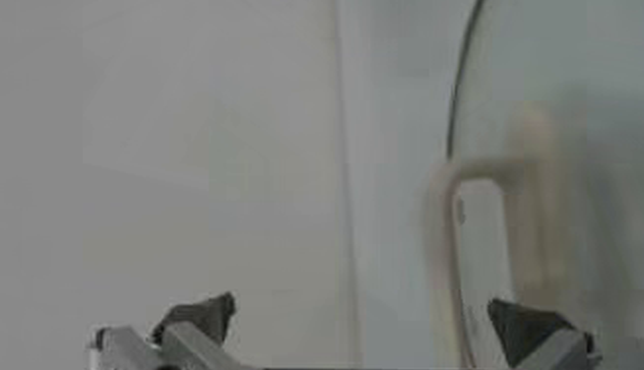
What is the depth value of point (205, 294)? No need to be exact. 0.62 m.
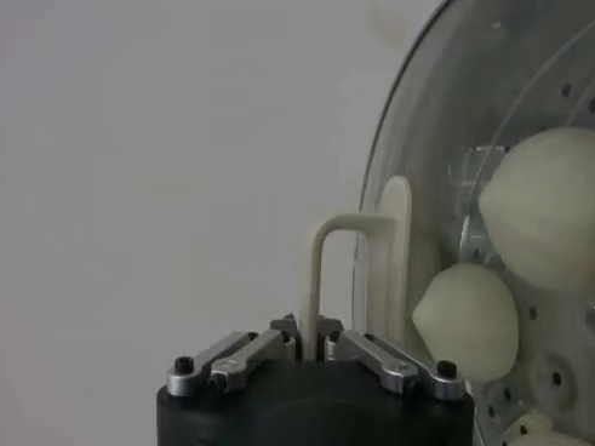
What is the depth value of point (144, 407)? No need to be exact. 0.43 m.
